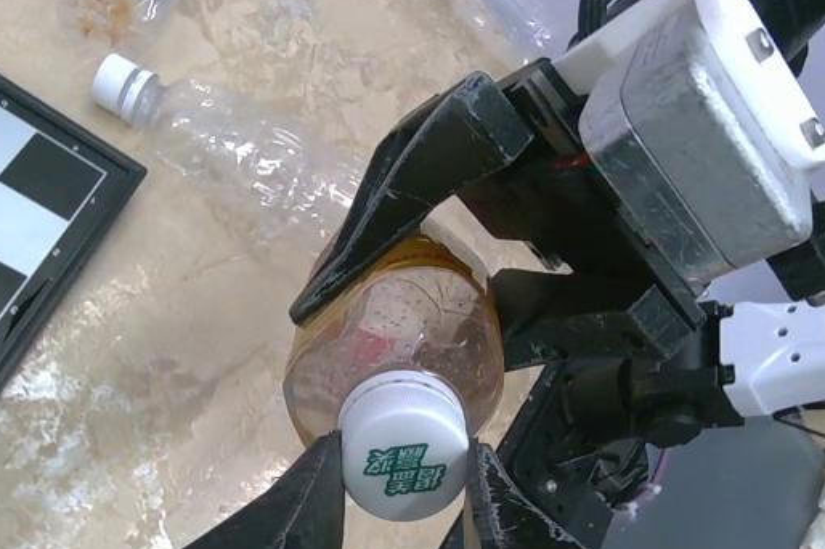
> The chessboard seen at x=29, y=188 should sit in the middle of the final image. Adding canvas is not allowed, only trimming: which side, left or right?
right
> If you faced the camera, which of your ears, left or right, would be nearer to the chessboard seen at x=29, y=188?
right
